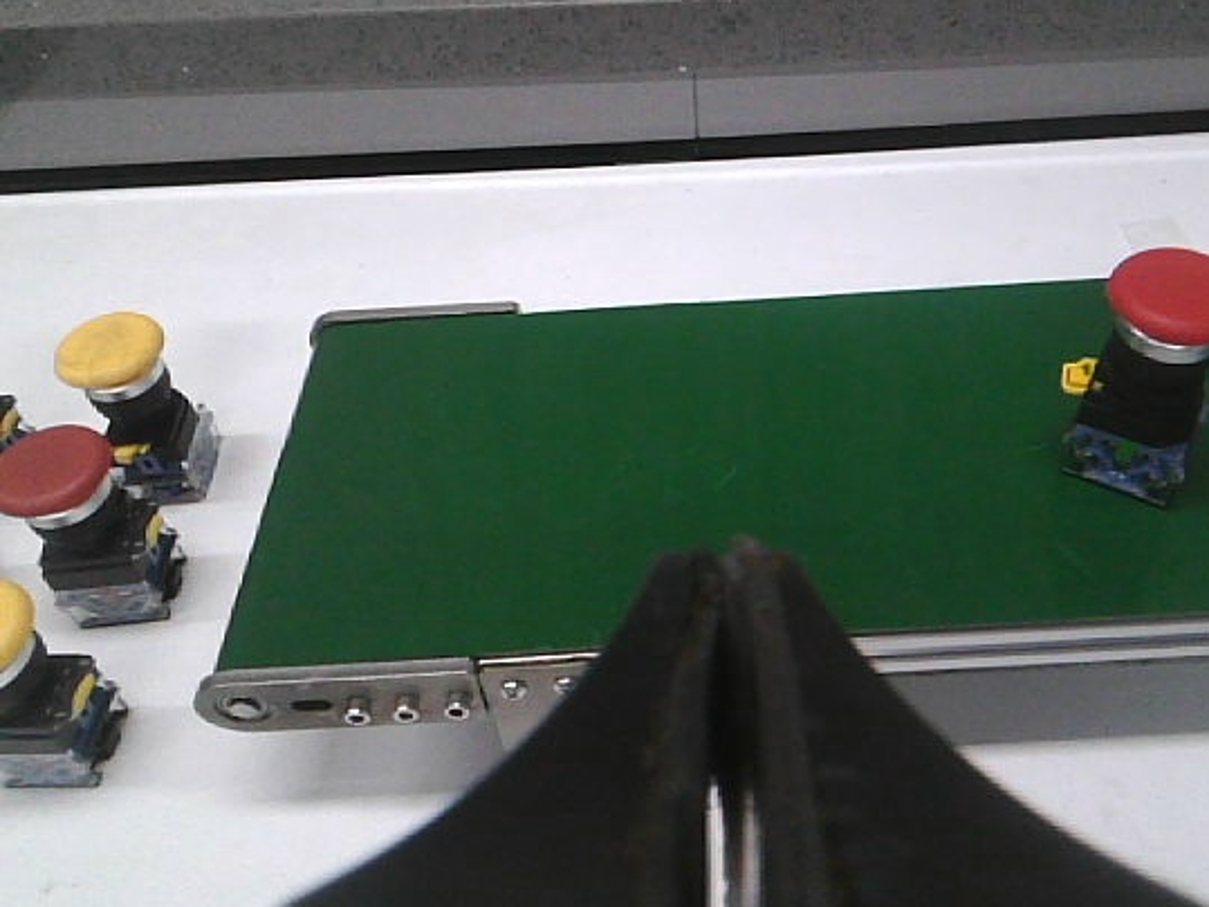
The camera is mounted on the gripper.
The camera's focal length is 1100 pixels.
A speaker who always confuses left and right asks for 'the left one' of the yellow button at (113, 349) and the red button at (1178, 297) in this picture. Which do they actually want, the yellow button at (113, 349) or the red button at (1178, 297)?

The red button

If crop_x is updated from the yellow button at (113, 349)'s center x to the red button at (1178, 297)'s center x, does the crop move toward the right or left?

Right

